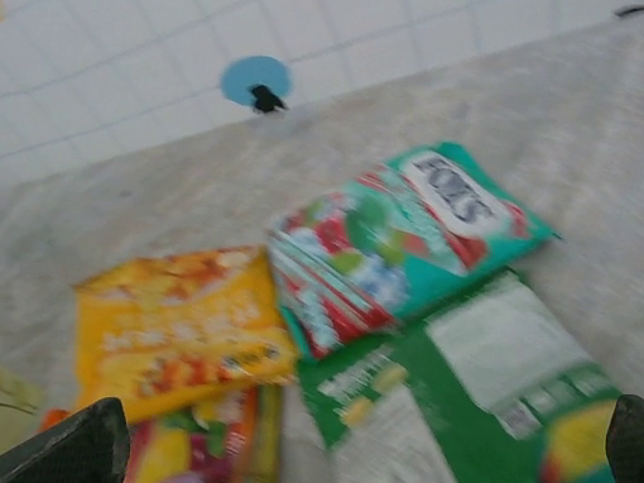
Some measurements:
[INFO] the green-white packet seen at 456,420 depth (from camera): 19.9 cm
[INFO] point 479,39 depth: 47.4 cm
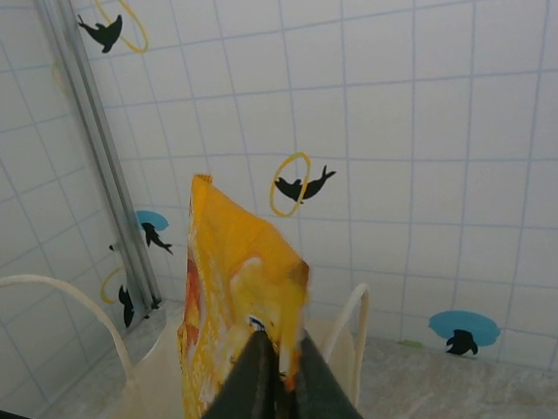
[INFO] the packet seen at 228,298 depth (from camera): 11.3 cm
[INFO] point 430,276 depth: 52.6 cm
